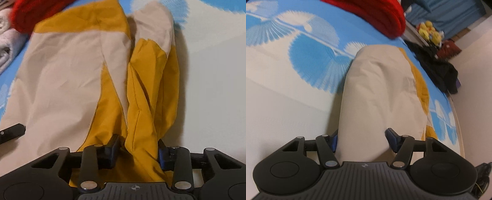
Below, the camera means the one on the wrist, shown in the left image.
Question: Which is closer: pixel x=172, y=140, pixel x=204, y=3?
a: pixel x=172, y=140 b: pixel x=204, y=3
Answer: a: pixel x=172, y=140

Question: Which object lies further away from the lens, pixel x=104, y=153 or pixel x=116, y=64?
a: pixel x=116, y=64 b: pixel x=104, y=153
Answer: a: pixel x=116, y=64

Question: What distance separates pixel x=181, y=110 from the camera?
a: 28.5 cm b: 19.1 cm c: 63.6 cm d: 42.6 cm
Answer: b: 19.1 cm

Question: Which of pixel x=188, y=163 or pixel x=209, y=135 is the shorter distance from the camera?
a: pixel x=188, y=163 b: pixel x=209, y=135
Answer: a: pixel x=188, y=163

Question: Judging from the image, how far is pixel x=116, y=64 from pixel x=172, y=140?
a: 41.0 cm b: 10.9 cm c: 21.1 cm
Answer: b: 10.9 cm

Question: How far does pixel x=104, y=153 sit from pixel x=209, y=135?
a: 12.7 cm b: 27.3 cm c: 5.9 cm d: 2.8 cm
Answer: a: 12.7 cm

